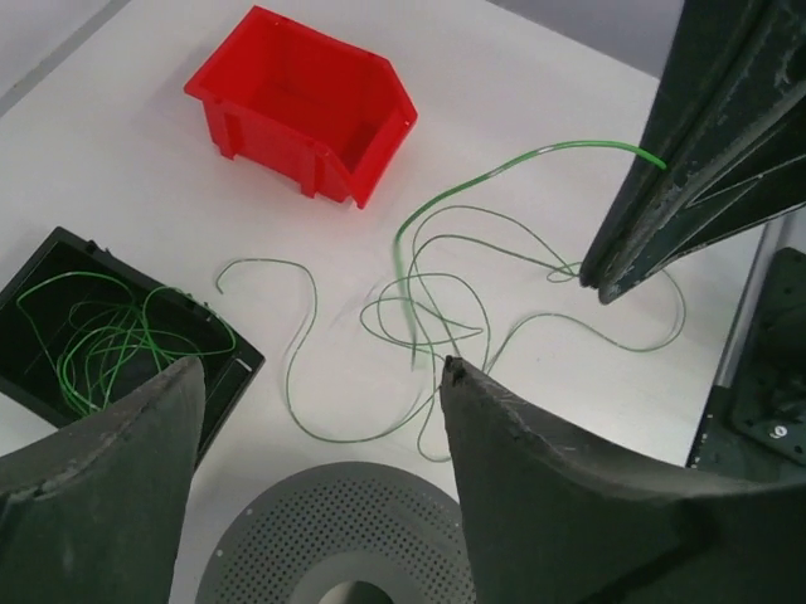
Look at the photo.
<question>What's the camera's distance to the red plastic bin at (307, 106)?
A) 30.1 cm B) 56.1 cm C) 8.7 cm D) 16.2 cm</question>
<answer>B)</answer>
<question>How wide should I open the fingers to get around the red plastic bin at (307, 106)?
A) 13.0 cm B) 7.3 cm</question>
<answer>A)</answer>
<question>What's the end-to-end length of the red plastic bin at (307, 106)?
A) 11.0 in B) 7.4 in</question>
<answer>B)</answer>
